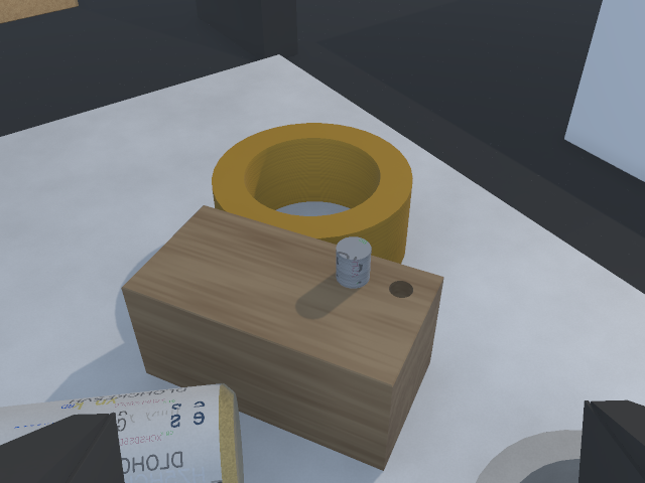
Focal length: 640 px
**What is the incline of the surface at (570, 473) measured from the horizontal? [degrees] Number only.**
90

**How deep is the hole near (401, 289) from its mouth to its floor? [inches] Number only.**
0.3

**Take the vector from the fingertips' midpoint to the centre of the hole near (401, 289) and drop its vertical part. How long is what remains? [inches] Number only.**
5.7

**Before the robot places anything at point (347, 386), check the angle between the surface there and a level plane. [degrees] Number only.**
90

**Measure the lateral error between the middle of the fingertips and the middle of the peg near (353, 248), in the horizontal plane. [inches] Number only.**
5.9

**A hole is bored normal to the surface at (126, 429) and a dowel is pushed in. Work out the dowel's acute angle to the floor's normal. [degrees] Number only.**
6

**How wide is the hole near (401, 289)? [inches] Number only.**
0.4

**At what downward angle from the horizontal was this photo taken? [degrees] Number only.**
41

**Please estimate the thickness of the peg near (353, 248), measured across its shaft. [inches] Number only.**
0.6

